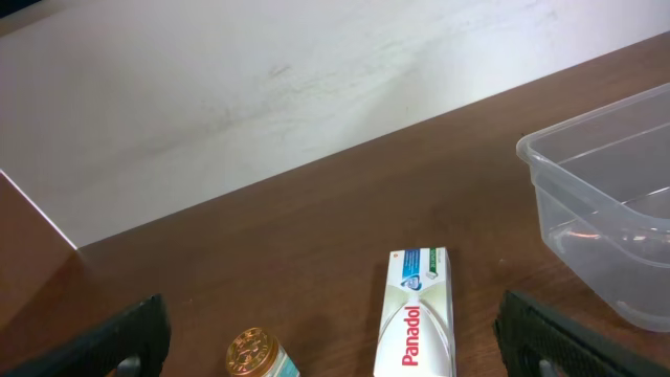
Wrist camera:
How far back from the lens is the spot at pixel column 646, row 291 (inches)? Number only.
7.7
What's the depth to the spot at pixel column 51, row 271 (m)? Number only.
0.616
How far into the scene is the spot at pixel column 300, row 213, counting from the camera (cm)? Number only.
49.0
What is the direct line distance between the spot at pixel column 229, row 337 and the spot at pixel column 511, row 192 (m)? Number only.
0.334
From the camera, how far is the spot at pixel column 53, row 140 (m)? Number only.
0.579
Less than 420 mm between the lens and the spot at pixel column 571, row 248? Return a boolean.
True
